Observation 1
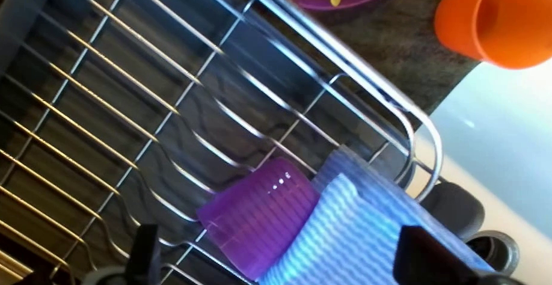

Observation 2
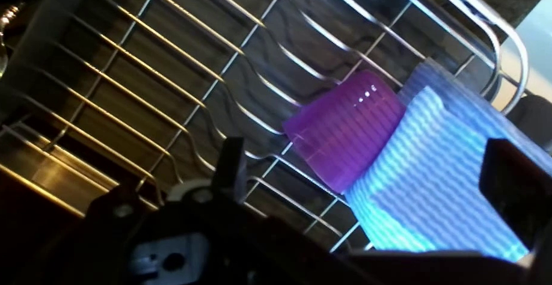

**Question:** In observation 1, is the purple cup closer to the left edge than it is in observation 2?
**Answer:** yes

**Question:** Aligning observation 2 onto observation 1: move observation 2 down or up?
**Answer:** down

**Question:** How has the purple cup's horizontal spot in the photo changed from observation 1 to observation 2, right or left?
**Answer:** right

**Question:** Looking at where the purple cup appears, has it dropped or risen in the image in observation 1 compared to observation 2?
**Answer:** dropped

